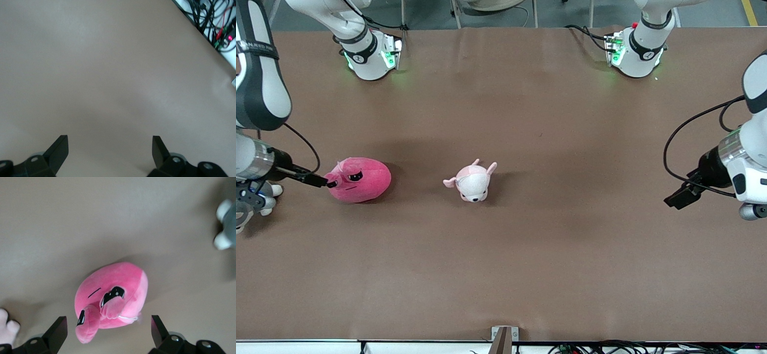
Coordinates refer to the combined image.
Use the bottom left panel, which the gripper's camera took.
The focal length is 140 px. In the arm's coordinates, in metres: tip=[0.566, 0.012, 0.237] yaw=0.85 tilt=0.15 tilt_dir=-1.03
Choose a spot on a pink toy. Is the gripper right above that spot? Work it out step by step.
Pink toy: pixel (110, 298)
Going straight down, the gripper lands at: (113, 290)
Offset right in the picture ≈ -0.005 m
Offset up in the picture ≈ -0.008 m
Picture right, in the arm's axes = (cos(yaw), sin(yaw)) = (cos(0.85), sin(0.85)) = (0.660, 0.751)
Picture up, in the arm's axes = (-sin(yaw), cos(yaw)) = (-0.751, 0.660)
Move = offset right * picture right + offset up * picture up = -0.005 * (0.660, 0.751) + (-0.008) * (-0.751, 0.660) = (0.003, -0.009) m
New position = tip + move = (0.566, 0.012) + (0.003, -0.009) = (0.569, 0.003) m
Length of the move = sqrt(0.003^2 + (-0.009)^2) = 0.009 m
Lined up (within 0.02 m)? 0.009 < 0.02, so yes
